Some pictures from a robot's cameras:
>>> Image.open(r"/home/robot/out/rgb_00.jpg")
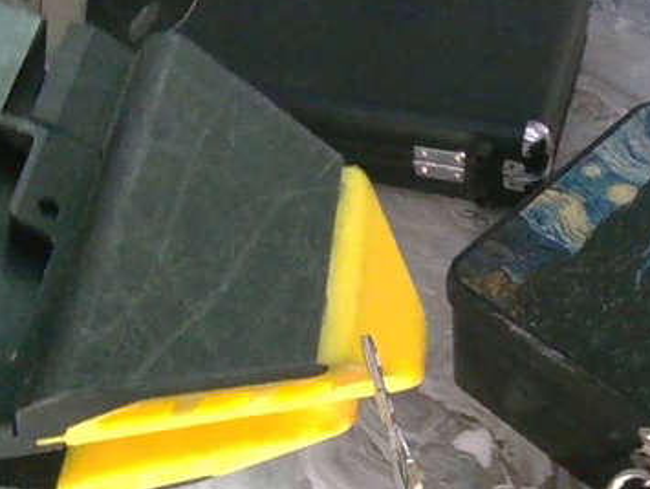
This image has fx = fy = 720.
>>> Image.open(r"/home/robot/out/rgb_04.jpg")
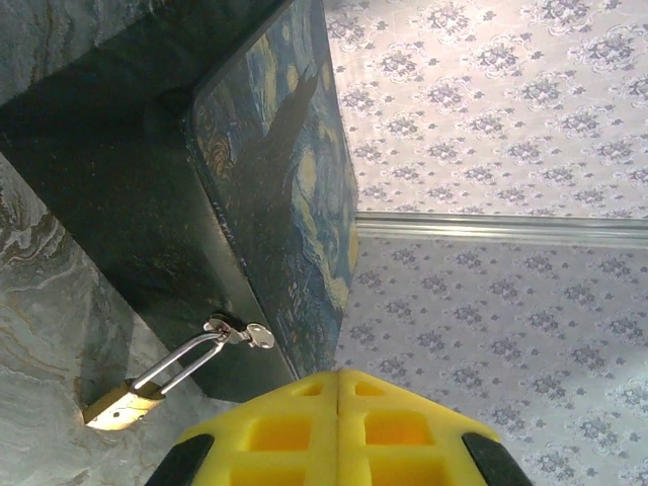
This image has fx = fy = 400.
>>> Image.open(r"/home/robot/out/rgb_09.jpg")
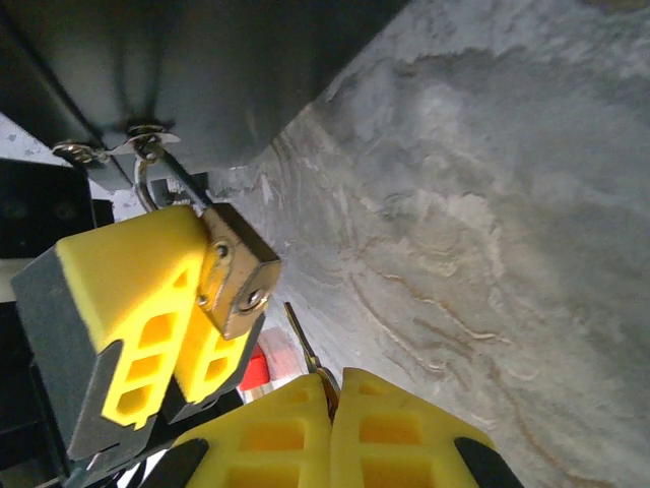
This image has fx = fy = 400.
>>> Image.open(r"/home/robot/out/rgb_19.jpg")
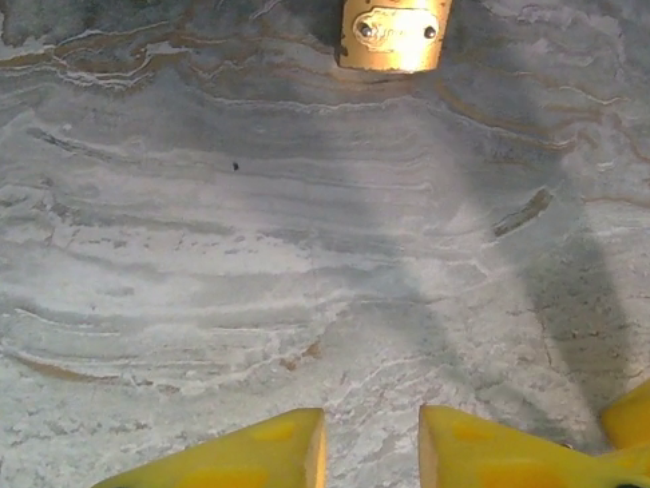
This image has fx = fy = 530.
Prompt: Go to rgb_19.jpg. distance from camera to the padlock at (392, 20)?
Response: About 13.6 cm

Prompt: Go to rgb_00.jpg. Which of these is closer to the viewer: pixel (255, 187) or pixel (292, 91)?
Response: Pixel (255, 187)

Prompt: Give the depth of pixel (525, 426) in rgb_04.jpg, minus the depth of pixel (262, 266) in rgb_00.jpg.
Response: 53.3 cm

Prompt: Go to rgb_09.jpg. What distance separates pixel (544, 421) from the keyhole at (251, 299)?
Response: About 7.2 cm

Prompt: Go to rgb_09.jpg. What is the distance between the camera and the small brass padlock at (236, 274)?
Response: About 10.3 cm

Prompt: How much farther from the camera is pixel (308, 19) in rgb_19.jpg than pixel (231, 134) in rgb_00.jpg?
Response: 4.2 cm

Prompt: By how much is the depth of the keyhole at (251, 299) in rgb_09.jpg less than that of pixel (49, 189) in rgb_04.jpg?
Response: 5.3 cm

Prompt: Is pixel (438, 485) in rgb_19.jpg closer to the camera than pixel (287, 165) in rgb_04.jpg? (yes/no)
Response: Yes

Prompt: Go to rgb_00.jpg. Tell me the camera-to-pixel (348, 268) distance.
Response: About 10.7 cm

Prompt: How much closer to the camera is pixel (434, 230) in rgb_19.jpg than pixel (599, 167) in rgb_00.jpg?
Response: 19.6 cm

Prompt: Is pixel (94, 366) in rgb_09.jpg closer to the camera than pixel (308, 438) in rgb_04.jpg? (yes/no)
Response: No

